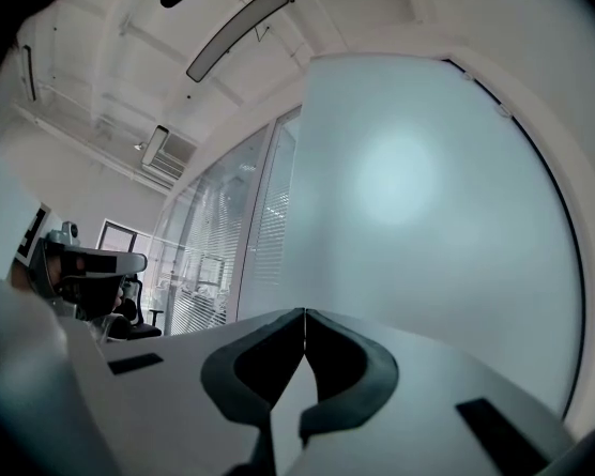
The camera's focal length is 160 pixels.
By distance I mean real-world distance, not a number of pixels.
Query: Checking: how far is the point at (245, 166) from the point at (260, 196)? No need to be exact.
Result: The distance is about 0.44 meters.
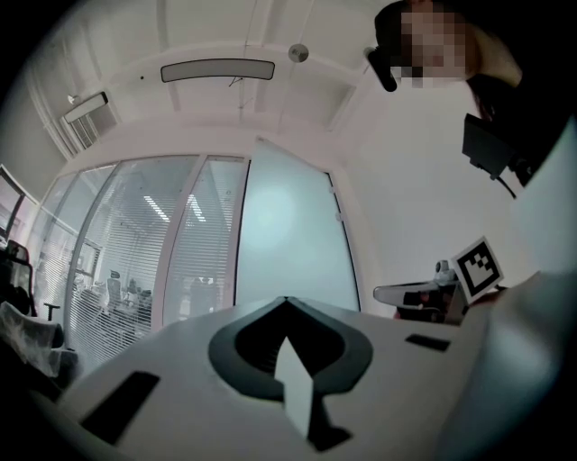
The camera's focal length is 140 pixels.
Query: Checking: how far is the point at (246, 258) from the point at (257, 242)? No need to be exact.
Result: The distance is about 0.14 meters.
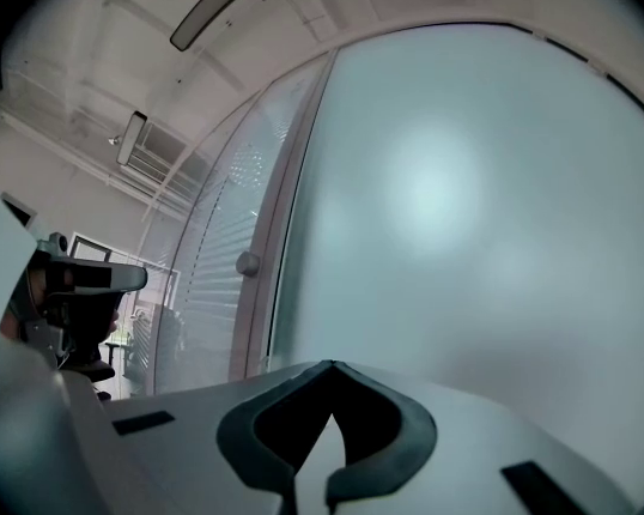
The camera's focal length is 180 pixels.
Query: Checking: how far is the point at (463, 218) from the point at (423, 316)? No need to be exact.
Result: The distance is about 0.11 meters.
